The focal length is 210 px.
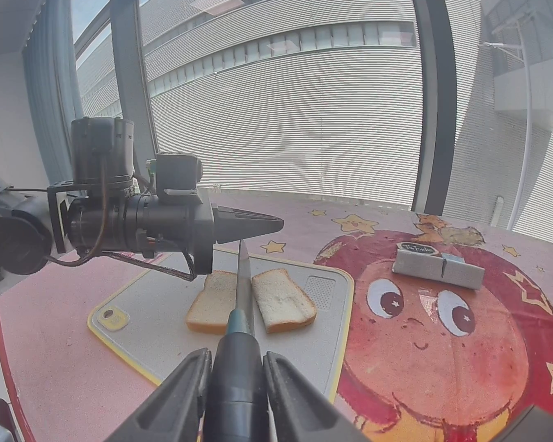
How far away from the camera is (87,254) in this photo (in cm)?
14.2

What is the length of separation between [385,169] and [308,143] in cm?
31.6

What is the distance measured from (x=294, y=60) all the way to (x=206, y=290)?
2.899 ft

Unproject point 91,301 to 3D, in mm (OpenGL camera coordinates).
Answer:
(-229, -98, -193)

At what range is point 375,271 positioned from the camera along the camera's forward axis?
0.836ft

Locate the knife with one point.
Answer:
(242, 278)

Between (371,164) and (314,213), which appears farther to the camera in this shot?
(371,164)

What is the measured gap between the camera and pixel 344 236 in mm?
342

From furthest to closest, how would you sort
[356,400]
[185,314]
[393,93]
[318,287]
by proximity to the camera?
[393,93]
[318,287]
[185,314]
[356,400]

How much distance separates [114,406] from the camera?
0.092 meters

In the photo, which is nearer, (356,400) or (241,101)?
(356,400)

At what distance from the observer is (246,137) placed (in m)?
0.941

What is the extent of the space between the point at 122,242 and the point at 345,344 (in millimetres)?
209

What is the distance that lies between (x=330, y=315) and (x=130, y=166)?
0.747 feet

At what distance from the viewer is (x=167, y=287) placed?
22.0 centimetres

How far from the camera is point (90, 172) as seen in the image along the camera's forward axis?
13.0cm

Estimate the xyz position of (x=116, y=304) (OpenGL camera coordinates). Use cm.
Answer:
(-18.2, -9.4, -19.0)

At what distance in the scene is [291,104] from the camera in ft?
2.663
